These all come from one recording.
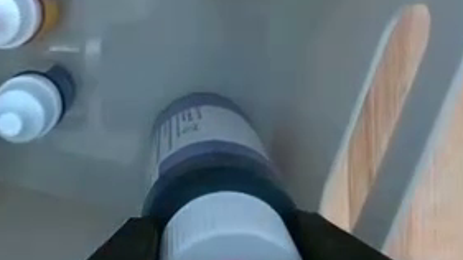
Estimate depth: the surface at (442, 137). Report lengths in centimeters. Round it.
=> 20
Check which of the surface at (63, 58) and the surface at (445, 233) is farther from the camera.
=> surface at (445, 233)
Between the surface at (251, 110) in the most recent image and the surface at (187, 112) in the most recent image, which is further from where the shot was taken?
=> surface at (251, 110) in the most recent image
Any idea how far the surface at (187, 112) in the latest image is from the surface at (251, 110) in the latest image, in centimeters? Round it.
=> 3
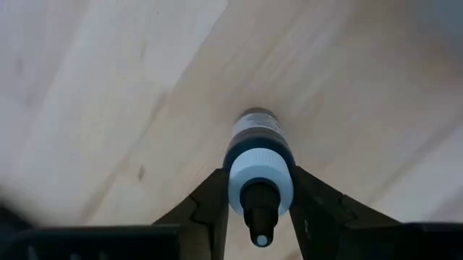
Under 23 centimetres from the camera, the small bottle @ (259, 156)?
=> Yes
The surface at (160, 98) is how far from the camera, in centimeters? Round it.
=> 20
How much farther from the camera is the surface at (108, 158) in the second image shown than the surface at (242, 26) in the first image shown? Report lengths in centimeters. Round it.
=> 5
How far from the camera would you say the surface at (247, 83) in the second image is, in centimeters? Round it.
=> 18
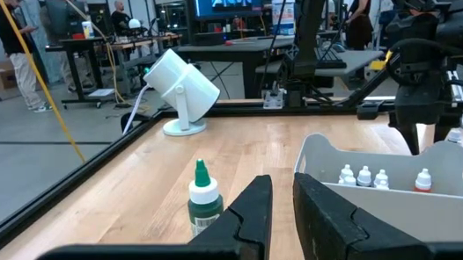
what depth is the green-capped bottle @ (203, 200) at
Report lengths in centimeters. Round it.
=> 27
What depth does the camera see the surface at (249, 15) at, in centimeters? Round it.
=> 153
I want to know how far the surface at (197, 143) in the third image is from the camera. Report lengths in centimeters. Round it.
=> 61
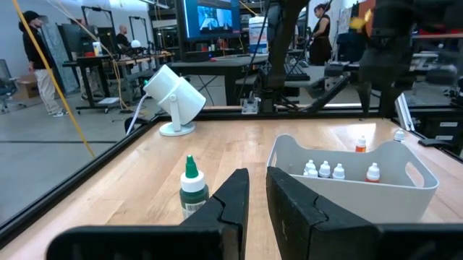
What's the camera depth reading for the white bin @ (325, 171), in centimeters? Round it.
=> 38
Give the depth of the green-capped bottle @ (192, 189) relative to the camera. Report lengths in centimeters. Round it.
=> 27
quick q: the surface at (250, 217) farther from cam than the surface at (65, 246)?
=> Yes
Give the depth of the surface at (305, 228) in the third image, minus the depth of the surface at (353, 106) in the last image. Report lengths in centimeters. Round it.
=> -66
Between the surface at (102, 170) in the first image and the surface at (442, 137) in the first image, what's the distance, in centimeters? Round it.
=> 12
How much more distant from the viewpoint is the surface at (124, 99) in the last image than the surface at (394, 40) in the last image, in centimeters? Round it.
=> 329
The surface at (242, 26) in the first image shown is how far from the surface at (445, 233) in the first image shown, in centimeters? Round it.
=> 11
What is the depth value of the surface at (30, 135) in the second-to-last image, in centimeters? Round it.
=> 298
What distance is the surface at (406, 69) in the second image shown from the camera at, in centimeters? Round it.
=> 17
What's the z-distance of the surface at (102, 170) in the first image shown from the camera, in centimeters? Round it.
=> 18
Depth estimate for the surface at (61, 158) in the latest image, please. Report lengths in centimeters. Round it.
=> 220
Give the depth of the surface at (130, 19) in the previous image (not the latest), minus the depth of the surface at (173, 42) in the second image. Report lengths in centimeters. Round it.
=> 326
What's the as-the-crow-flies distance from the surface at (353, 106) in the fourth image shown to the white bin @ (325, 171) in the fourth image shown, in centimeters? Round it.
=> 46
